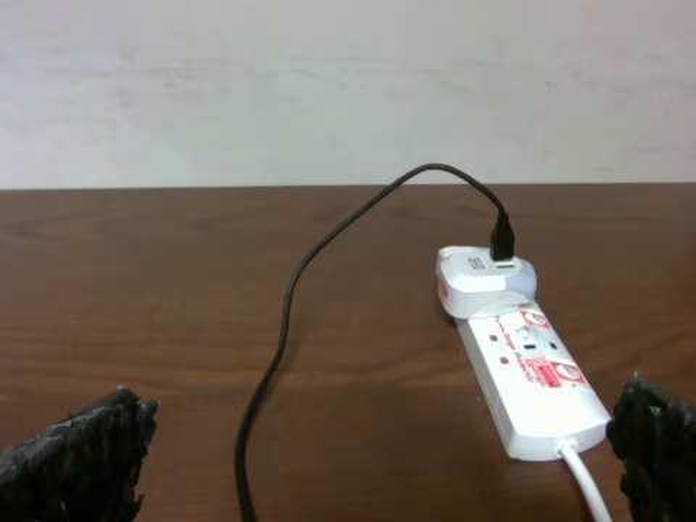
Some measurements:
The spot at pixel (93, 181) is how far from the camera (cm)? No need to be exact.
60 centimetres

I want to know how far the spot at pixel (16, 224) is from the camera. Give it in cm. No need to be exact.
53 centimetres

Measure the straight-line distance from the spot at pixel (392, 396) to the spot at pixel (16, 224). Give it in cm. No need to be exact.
46 centimetres

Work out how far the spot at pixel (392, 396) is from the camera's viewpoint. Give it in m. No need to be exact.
0.31 metres

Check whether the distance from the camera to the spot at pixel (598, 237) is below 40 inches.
Yep

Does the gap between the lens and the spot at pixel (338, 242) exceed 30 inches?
Nope

